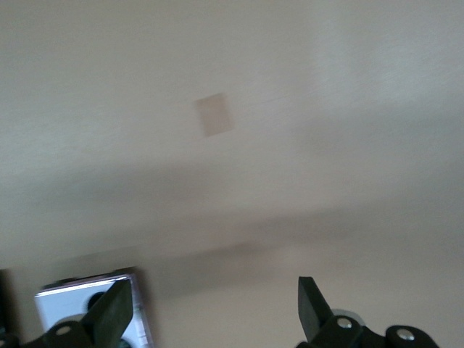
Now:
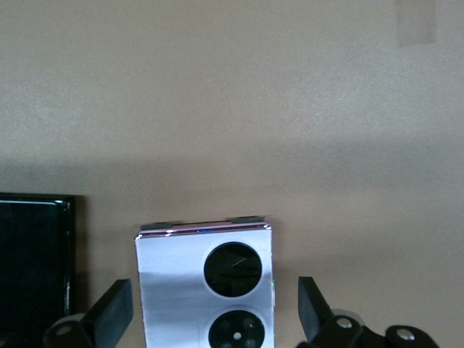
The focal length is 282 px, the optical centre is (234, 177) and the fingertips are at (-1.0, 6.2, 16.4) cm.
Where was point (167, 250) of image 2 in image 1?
[60, 301]
